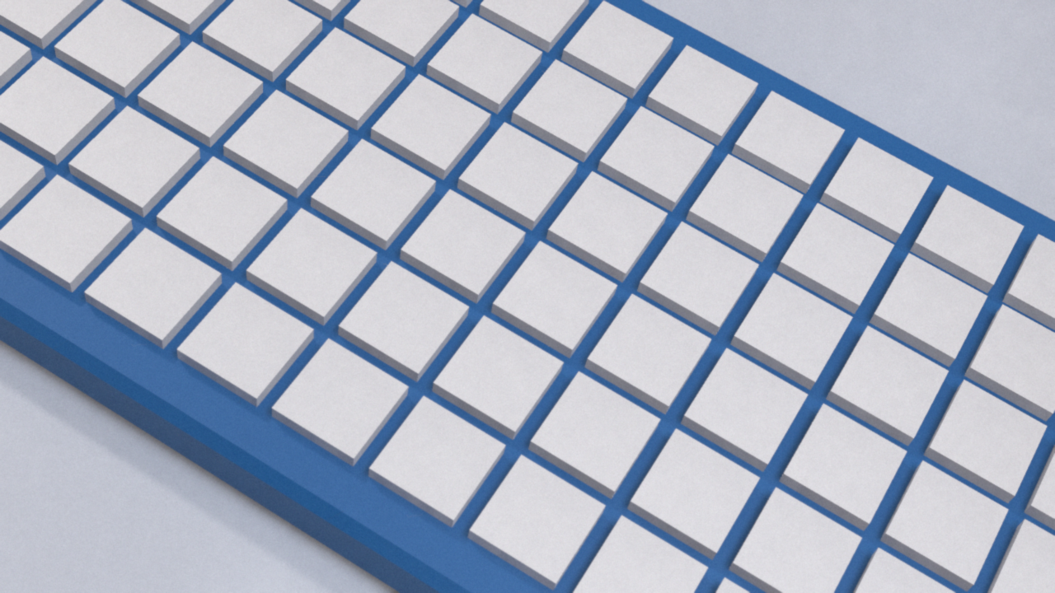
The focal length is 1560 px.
The estimated depth of the point at column 130, row 11 from the camera is 29.3 centimetres.
The distance from the camera to the point at column 754, row 282 comes out to 28.3 centimetres.
Measured from the camera, the point at column 45, row 245 is 26.4 centimetres away.
Given the point at column 34, row 567 and the point at column 703, row 47, the farther one from the lens is the point at column 703, row 47.
The point at column 938, row 500 lies at roughly 26.1 centimetres from the camera.
The distance from the camera to the point at column 862, row 255 is 28.5 centimetres.
In the real scene, the point at column 862, row 255 and the point at column 703, row 47 are separated by 5.6 centimetres, point to point.
